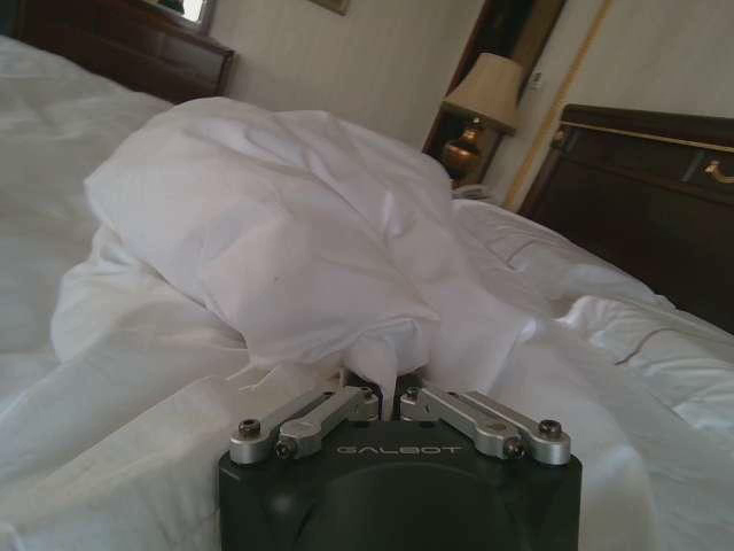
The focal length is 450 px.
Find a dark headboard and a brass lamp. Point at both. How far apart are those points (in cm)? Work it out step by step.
Dark headboard: at (625, 186), depth ≈ 160.2 cm
Brass lamp: at (485, 96), depth ≈ 227.8 cm
Gap in the image plane ≈ 67.5 cm
Depth gap = 227.8 − 160.2 = 67.6 cm
Straight-line distance = √(gap in the image plane² + depth gap²) = √(67.5² + 67.6²) = 95.5 cm
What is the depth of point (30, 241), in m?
0.430
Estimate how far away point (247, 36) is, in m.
3.194
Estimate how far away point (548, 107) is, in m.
2.225
